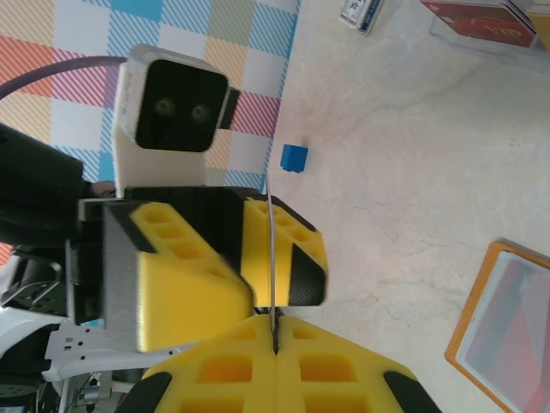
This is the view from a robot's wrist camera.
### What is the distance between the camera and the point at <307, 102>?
The camera is 578 mm from the point at <307, 102>.

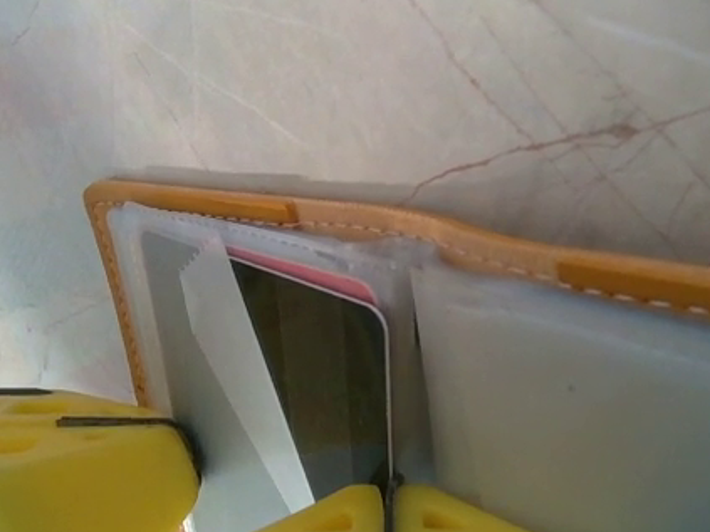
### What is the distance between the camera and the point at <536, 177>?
The camera is 71 mm from the point at <536, 177>.

